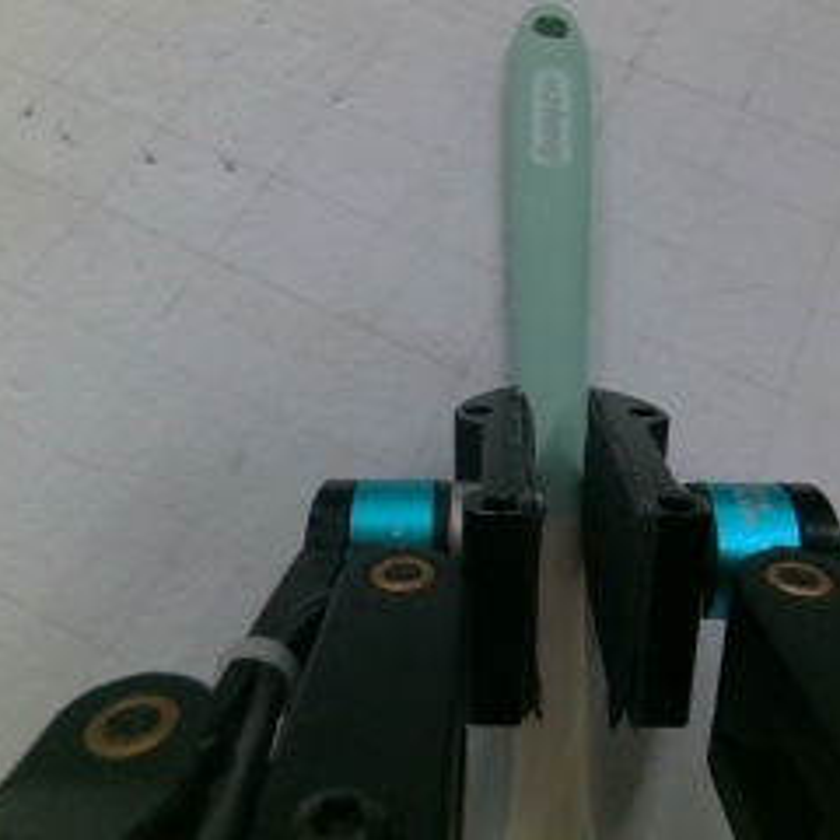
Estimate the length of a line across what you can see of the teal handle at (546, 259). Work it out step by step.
Physical size ≈ 1.4 cm
Edges: (509, 259), (589, 259)
Apparent size = 589 − 509 = 80 px
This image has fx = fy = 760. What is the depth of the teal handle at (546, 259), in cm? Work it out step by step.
Distance from the camera = focal length × physical size ÷ apparent size = 760 × 1.4 ÷ 80 = 13.3 cm
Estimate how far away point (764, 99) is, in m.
0.15
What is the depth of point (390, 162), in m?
0.14
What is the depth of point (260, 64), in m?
0.15
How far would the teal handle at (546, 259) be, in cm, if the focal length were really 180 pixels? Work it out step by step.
Distance from the camera = focal length × physical size ÷ apparent size = 180 × 1.4 ÷ 80 = 3.1 cm
